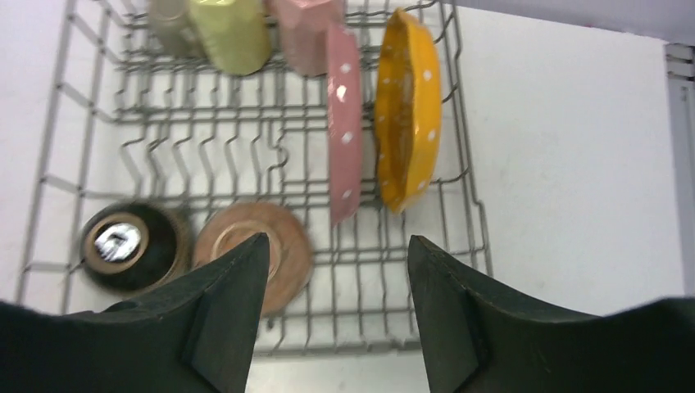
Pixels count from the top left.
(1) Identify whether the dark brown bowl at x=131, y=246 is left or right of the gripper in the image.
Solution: left
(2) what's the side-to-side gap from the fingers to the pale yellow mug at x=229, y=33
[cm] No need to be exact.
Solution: left 12
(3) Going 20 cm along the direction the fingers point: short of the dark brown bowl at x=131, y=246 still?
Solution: Nope.
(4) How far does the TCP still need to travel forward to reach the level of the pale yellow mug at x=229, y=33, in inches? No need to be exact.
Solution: 12
